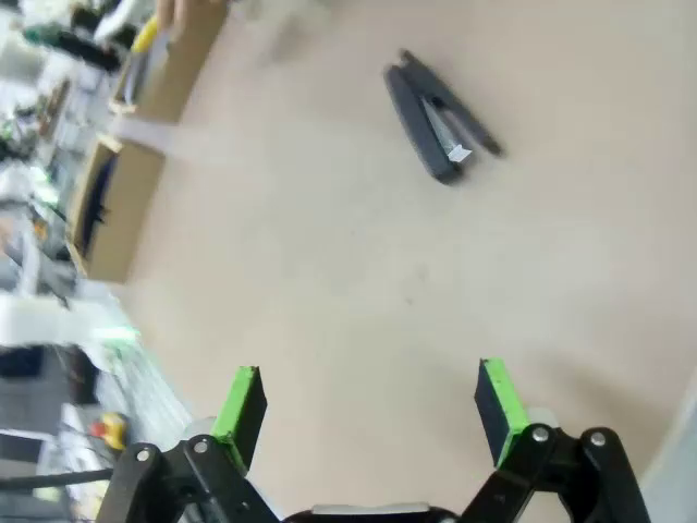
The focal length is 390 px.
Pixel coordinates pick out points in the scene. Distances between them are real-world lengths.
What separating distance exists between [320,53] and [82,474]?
775mm

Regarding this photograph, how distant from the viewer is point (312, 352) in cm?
35.6

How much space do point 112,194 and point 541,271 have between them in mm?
607

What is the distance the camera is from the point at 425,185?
30.9 centimetres

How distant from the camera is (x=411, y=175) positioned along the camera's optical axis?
318 mm

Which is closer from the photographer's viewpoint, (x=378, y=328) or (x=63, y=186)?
(x=378, y=328)

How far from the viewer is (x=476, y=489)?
25.1 cm

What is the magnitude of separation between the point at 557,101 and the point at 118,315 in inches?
38.60

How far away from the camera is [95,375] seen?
203.2cm

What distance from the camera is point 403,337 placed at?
0.30m

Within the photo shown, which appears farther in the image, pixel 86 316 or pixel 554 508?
pixel 86 316

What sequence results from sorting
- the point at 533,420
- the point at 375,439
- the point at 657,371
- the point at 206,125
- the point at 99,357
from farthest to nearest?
1. the point at 99,357
2. the point at 206,125
3. the point at 375,439
4. the point at 657,371
5. the point at 533,420

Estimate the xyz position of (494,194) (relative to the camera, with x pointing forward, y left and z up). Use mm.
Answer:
(273, -109, 55)

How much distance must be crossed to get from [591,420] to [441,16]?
36.7 cm

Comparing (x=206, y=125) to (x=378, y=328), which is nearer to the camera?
(x=378, y=328)

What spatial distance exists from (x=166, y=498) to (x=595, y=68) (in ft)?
1.16

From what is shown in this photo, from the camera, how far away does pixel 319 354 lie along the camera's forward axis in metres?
0.35

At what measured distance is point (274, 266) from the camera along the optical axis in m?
0.40

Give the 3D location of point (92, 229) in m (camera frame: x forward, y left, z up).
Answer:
(0.592, 0.459, 0.071)

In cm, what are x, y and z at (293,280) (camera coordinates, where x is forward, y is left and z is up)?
(38.1, 5.4, -1.1)

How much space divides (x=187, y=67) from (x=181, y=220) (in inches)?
10.80

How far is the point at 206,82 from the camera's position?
0.56 m

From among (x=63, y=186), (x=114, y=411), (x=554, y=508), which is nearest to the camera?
(x=554, y=508)
